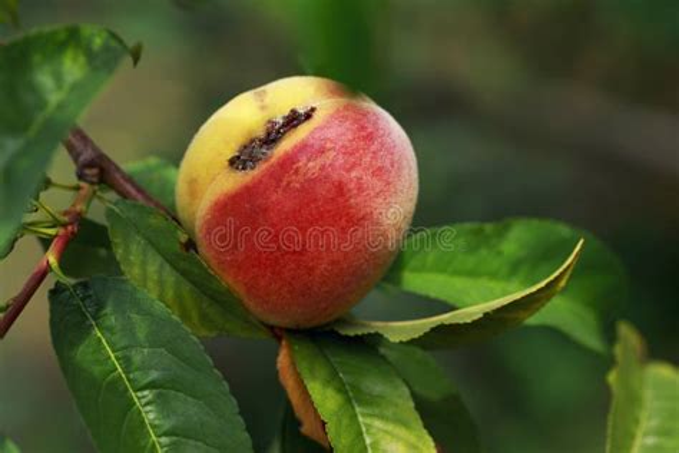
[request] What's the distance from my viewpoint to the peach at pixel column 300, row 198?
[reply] 39.8 cm
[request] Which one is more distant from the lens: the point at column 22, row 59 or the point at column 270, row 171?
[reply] the point at column 270, row 171
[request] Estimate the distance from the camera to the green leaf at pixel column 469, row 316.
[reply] 39.8 cm
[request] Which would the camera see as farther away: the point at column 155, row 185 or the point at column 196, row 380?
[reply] the point at column 155, row 185
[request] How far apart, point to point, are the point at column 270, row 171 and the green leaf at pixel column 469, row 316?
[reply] 6.3 cm
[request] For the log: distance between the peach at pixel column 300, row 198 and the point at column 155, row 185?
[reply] 7.9 cm
